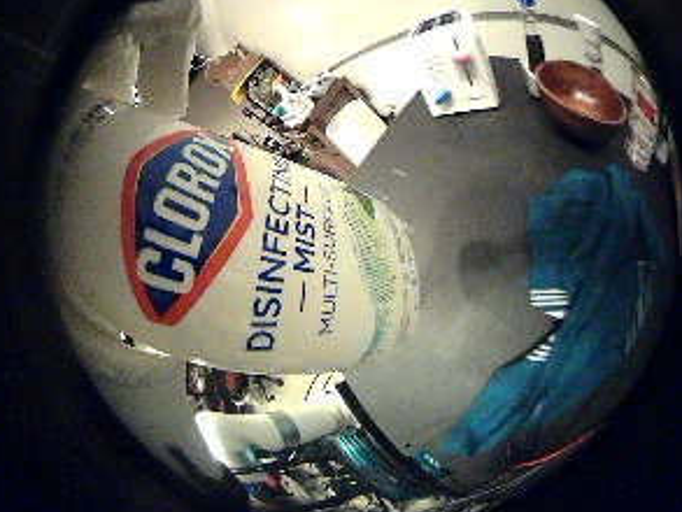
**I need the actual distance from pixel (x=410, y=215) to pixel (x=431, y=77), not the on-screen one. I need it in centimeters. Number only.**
29.1

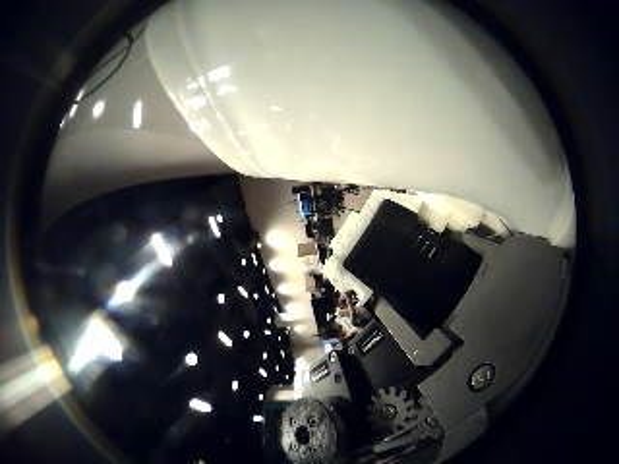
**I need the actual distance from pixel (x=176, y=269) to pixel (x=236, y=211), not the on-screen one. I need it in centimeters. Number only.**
328.9

